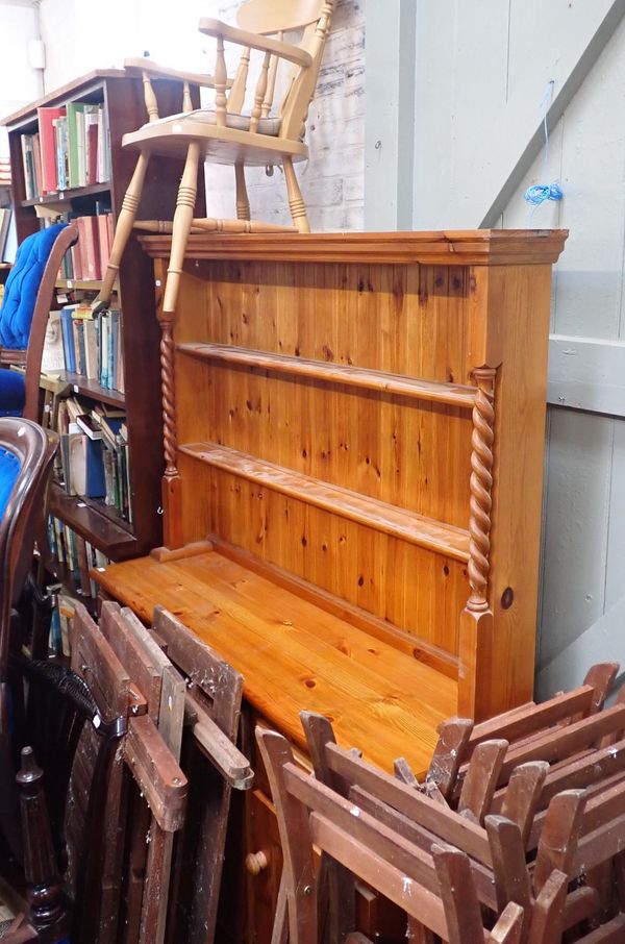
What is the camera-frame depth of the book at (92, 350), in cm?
305.9
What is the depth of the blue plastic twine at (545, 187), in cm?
174.0
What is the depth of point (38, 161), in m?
3.197
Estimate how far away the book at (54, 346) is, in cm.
332.6
